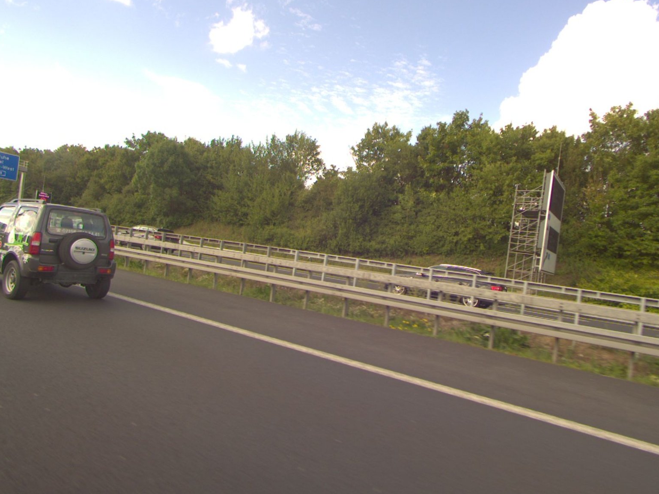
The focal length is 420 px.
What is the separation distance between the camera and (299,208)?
141ft

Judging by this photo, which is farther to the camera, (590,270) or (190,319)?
(590,270)

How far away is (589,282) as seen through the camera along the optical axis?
25.9 m

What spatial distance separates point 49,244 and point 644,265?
103 ft

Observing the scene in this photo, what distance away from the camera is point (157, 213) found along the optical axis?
5442cm

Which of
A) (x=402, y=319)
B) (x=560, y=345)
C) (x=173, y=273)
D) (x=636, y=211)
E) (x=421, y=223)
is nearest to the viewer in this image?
(x=560, y=345)

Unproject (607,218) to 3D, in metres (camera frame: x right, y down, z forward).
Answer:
(18.96, -1.91, 27.48)

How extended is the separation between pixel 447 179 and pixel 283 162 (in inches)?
791

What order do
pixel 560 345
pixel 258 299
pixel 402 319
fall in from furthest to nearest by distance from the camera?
pixel 258 299 > pixel 402 319 > pixel 560 345

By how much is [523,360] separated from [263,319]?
5182 mm

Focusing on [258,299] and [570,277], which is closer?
[258,299]

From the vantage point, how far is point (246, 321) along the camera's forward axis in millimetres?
8346

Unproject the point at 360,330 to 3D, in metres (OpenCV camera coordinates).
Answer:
(0.67, 1.70, 8.92)

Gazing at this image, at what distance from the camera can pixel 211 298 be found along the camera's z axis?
1107 centimetres

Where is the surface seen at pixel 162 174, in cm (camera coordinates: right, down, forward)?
(-1849, -777, 4889)

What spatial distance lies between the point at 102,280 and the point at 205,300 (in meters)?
3.22

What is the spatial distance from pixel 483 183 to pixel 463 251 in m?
5.19

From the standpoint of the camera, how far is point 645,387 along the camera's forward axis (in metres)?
6.53

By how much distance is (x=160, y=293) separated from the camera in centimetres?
1101

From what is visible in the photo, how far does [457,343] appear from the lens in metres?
8.45

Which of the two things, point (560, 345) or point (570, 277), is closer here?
point (560, 345)

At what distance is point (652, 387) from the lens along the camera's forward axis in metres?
6.49

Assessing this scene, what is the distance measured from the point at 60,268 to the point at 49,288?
41 cm
